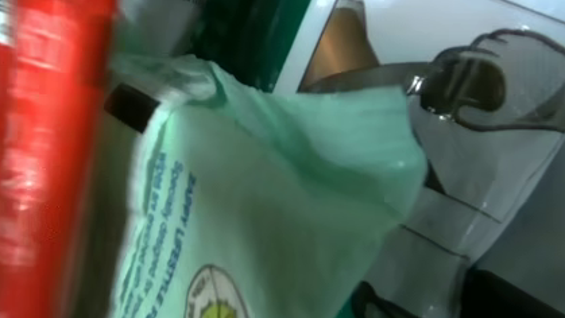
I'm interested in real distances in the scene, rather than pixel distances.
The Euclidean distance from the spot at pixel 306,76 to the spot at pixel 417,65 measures 2 cm.
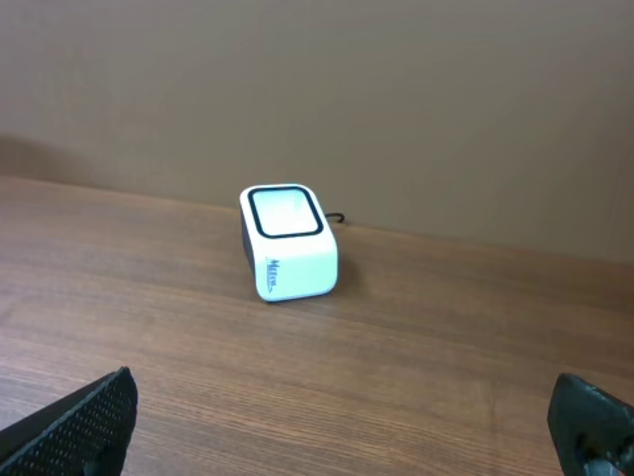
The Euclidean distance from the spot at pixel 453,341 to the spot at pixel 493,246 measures 24 cm.
